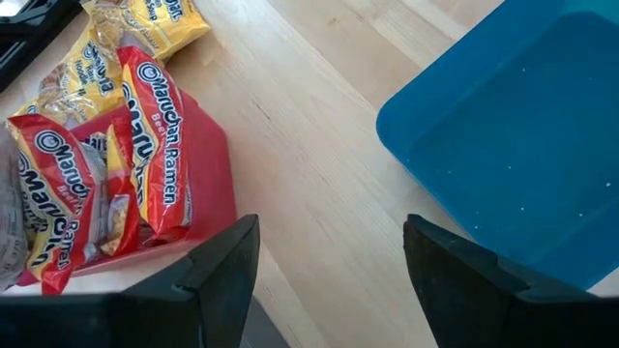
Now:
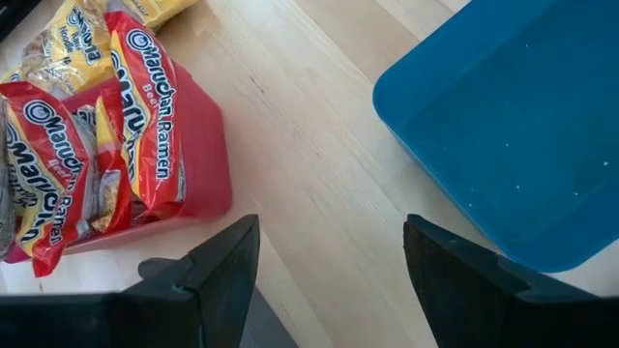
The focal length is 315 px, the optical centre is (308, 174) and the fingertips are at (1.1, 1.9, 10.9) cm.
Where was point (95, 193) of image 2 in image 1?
[102, 217]
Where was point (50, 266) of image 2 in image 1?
[58, 289]
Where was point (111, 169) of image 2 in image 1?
[120, 194]
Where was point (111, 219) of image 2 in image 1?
[120, 243]
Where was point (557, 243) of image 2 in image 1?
[564, 265]
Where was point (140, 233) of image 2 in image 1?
[148, 256]
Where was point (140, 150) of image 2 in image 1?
[149, 176]
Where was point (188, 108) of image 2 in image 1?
[194, 135]
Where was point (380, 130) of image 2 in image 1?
[384, 155]
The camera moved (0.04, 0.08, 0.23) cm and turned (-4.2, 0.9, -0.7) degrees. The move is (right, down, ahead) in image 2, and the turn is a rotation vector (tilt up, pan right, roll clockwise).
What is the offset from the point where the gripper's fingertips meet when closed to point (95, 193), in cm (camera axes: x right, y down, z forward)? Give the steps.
Match in image 1: (102, 217)
Lens distortion: small
With the camera's turn undone = (102, 217) rotated by (4.2, -0.9, 0.7) degrees = (96, 191)
Parallax in y = 191 - 193 = -2 px, too small to triangulate
Depth by eye ≈ 21.1 cm
Right of the camera ≈ -14.4 cm
Down from the camera ≈ 1.2 cm
Offset = (right, down, depth) - fingertips = (-14.4, 1.2, 21.1) - (1.1, 1.9, 10.9) = (-15.5, -0.7, 10.2) cm
Would the fingertips close on that exact spot? no
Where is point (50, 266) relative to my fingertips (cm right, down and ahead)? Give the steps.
Match in image 1: (58, 289)
Lens distortion: small
With the camera's turn undone = (58, 289) rotated by (4.2, -0.9, 0.7) degrees = (55, 262)
Parallax in x = 55 - 50 = 5 px, too small to triangulate
Depth by eye ≈ 20.4 cm
Right of the camera ≈ -16.9 cm
Down from the camera ≈ 6.0 cm
Offset = (right, down, depth) - fingertips = (-16.9, 6.0, 20.4) - (1.1, 1.9, 10.9) = (-18.0, 4.1, 9.5) cm
Would the fingertips close on that exact spot? no
